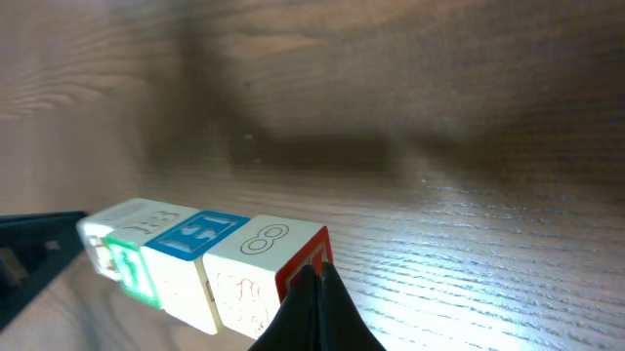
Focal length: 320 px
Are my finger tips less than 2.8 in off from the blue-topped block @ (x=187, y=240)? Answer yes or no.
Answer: yes
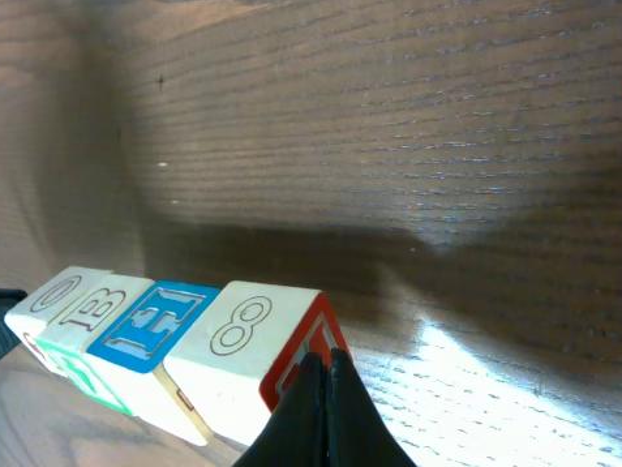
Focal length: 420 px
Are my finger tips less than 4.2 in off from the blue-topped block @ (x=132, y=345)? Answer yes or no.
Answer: yes
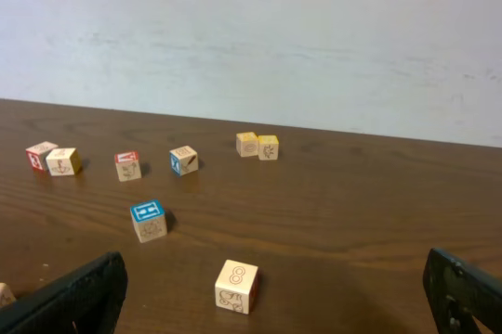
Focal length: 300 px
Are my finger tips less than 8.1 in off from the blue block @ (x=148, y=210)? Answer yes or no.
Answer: no
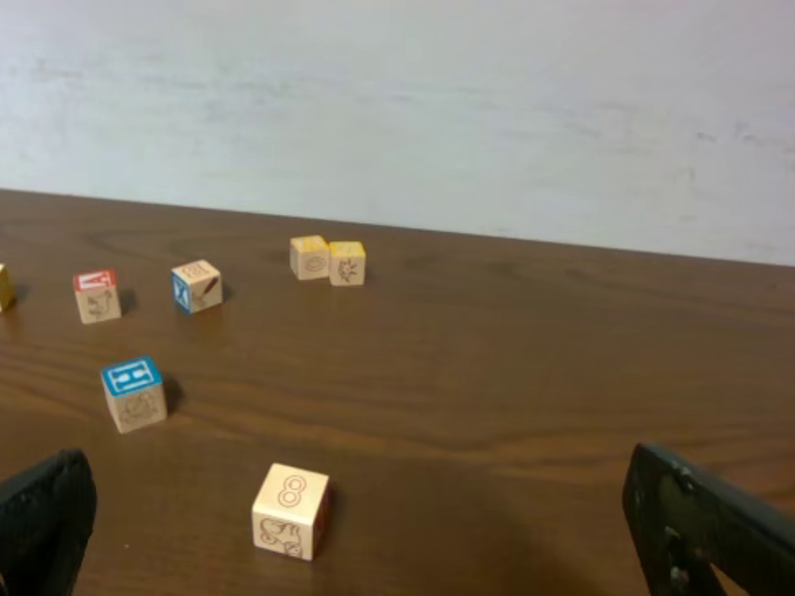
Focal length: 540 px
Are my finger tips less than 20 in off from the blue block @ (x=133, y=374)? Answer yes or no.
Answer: yes
